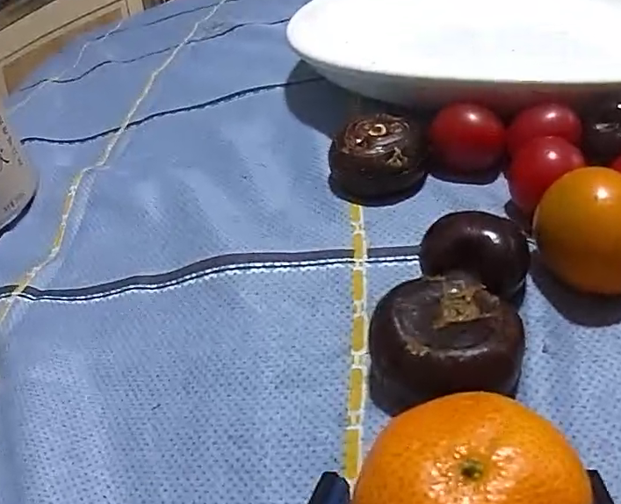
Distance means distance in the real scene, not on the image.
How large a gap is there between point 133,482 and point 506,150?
0.585 feet

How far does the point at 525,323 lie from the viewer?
14.6cm

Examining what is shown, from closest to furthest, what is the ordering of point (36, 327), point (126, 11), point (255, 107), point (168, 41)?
point (36, 327), point (255, 107), point (168, 41), point (126, 11)

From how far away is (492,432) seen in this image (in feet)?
0.29

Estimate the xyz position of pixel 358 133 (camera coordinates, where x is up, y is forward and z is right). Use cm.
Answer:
(4.8, 21.4, 1.8)

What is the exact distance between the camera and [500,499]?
0.08 m

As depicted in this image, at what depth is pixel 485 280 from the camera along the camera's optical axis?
5.75 inches

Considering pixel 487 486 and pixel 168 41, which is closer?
pixel 487 486

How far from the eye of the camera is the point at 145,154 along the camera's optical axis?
299 mm

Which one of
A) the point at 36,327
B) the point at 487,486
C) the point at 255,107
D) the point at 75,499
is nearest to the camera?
the point at 487,486

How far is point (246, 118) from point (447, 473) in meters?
0.25

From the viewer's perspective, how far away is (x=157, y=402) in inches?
6.38

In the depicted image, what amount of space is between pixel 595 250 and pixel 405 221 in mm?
78

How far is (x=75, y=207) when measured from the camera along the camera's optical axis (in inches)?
10.88

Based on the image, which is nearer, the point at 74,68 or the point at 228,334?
the point at 228,334

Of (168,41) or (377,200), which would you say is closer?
(377,200)

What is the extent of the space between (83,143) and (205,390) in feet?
0.83

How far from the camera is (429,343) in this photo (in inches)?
4.98

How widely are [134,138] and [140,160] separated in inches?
1.48

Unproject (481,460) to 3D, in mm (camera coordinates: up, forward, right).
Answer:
(-35, 83, 28)

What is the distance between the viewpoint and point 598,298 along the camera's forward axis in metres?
0.15

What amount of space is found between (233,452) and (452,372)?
2.54 inches

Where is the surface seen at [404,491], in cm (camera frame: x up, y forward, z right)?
(-4.0, 8.4, 1.5)
